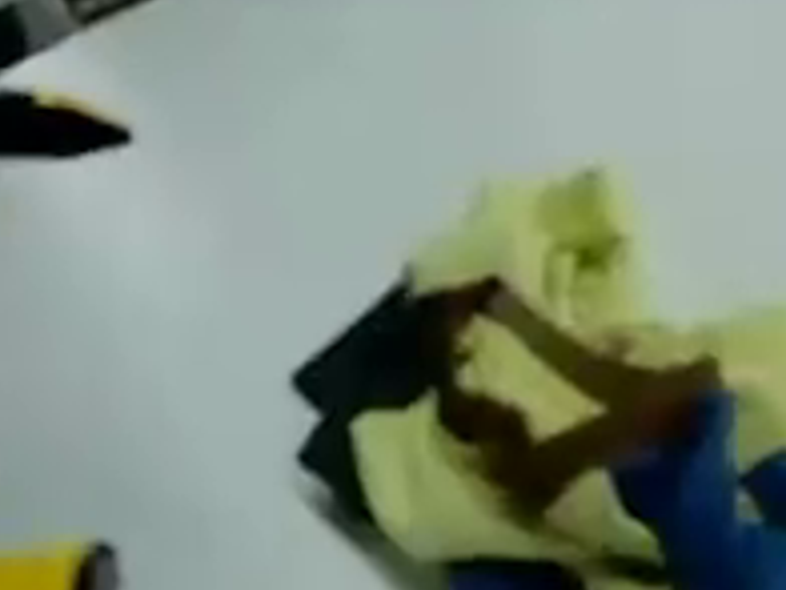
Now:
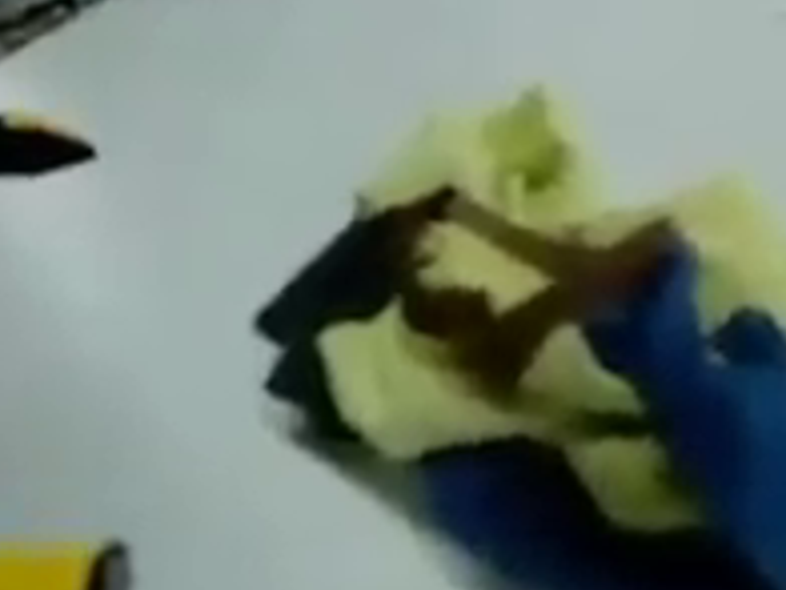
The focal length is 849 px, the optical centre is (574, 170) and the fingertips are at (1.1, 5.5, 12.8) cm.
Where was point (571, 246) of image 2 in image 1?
[613, 363]
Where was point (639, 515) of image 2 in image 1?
out of view
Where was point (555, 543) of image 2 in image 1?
out of view
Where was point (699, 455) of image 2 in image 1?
out of view
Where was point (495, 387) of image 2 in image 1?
[522, 509]
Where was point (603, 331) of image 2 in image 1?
[633, 476]
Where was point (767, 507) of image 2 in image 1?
out of view
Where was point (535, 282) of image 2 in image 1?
[571, 407]
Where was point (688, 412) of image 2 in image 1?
[709, 567]
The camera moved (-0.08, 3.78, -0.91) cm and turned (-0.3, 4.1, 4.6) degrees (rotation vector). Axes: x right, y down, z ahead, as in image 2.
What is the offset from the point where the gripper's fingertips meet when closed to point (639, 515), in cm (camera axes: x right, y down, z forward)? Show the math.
In image 1: out of view, so can't triangulate
Estimated depth ≈ 22.1 cm
Right of the camera ≈ 1.8 cm
Down from the camera ≈ 9.6 cm
Offset = (right, down, depth) - fingertips = (1.8, 9.6, 22.1) - (1.1, 5.5, 12.8) = (0.7, 4.1, 9.3) cm
If I closed now, would that point be between the fingertips? no
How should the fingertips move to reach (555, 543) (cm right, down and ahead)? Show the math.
In image 1: out of view, so can't triangulate
Estimated depth ≈ 22.8 cm
Right of the camera ≈ -0.5 cm
Down from the camera ≈ 10.8 cm
Offset = (right, down, depth) - fingertips = (-0.5, 10.8, 22.8) - (1.1, 5.5, 12.8) = (-1.6, 5.3, 10.0) cm
If I closed now, would that point be between the fingertips? no
